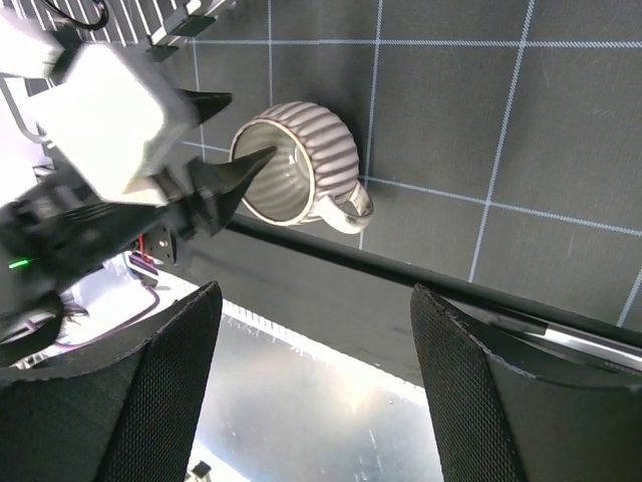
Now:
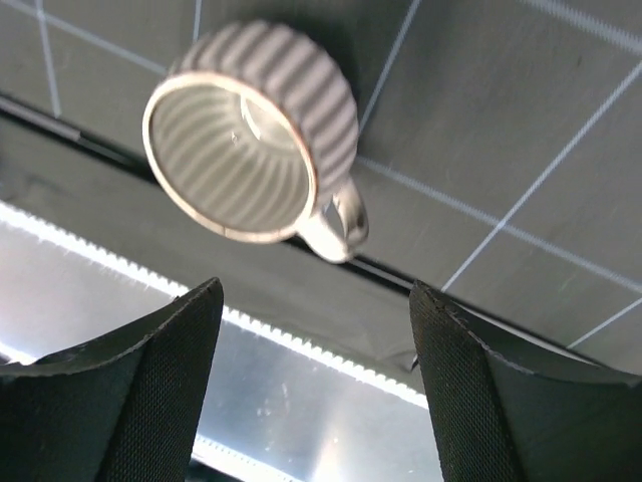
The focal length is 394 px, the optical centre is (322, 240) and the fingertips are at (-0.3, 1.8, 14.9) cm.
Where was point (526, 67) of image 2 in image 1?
[450, 82]
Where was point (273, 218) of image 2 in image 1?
[297, 208]
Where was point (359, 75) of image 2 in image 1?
[358, 124]
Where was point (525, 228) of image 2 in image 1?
[507, 201]
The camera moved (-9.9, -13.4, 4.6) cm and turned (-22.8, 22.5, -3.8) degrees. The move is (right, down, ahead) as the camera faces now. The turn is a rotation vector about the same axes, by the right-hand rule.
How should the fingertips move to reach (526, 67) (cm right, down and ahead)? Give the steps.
Match in image 1: (450, 82)
Lens distortion: small
Without the rotation = (450, 82) rotated by (22.8, -22.5, 3.8) degrees = (320, -124)
Shift in x = 320 − 526 = -206 px
Pixels from centre = 320 − 322 = -2 px
Depth = (focal length × move right − pixels from centre × move ahead) ÷ shift = (394 × (-9.9) − (-2) × 4.6) ÷ (-206) = (-3900.6 − (-9.2)) ÷ (-206) = -3891.4 ÷ (-206) = 18.9 cm
Right of the camera ≈ 9.9 cm
Down from the camera ≈ -8.4 cm
Offset = (right, down, depth) − fingertips = (9.9, -8.4, 18.9) − (-0.3, 1.8, 14.9) = (10.2, -10.2, 4.0) cm
Would the fingertips close on that exact spot? no
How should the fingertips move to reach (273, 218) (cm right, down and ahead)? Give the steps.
Match in image 1: (297, 208)
Lens distortion: small
Without the rotation = (297, 208) rotated by (22.8, -22.5, 3.8) degrees = (120, 10)
Shift in y = 10 − 218 = -208 px
Pixels from centre = 10 − 240 = -230 px
Depth = (focal length × move down − pixels from centre × move ahead) ÷ shift = (394 × (-13.4) − (-230) × 4.6) ÷ (-208) = (-5279.6 − (-1058)) ÷ (-208) = -4221.6 ÷ (-208) = 20.3 cm
Right of the camera = (x − centre x) × depth ÷ focal length = (273 − 322) × 20.3 ÷ 394 = -2.5 cm
Down from the camera = (y − centre y) × depth ÷ focal length = (218 − 240) × 20.3 ÷ 394 = -1.1 cm
Offset = (right, down, depth) − fingertips = (-2.5, -1.1, 20.3) − (-0.3, 1.8, 14.9) = (-2.2, -2.9, 5.4) cm
Would the fingertips close on that exact spot? no
